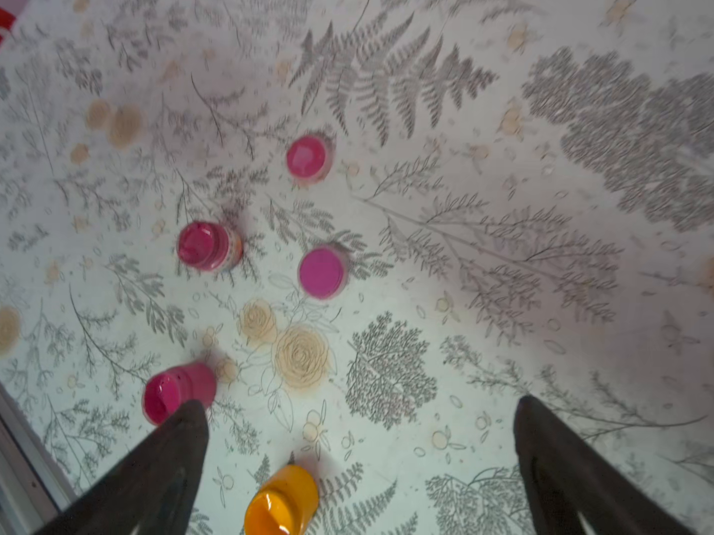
Question: Which way, up or down in its own camera frame, should the end effector shift to point directly at the paint jar @ x=282, y=508?
Answer: down

Question: am i left of the paint jar @ x=282, y=508
(yes/no)
Answer: no

Question: Quick one: fingertip distance to the lid @ x=309, y=150 in centimetres?
Answer: approx. 18.5 centimeters

Question: quick check: the pink cap @ x=322, y=273 left or right of the tool tip
Answer: left

